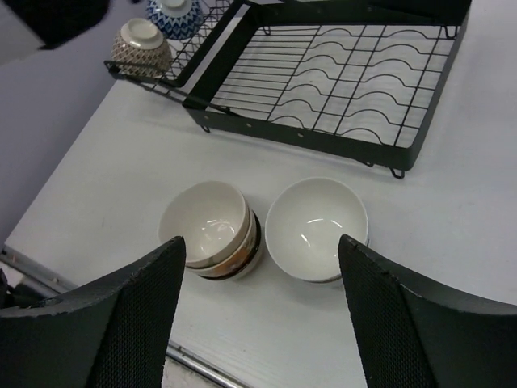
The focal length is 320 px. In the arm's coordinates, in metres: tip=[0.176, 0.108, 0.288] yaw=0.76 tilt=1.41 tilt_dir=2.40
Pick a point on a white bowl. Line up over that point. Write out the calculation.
White bowl: pixel (317, 210)
Where the gripper would land: (352, 324)
Gap right in the picture ≈ -0.017 m
Gap up in the picture ≈ 0.122 m
Picture right, in the arm's axes = (cos(yaw), sin(yaw)) = (cos(0.76), sin(0.76)) = (0.725, 0.689)
Picture up, in the arm's axes = (-sin(yaw), cos(yaw)) = (-0.689, 0.725)
Move = gap right × picture right + gap up × picture up = -0.017 × (0.725, 0.689) + 0.122 × (-0.689, 0.725) = (-0.096, 0.077) m
Goal = tip + move = (0.176, 0.108) + (-0.096, 0.077) = (0.080, 0.185) m
Distance to move = √((-0.096)² + 0.077²) = 0.123 m
Lined up before the move (within 0.02 m)? 0.123 ≥ 0.02, so no
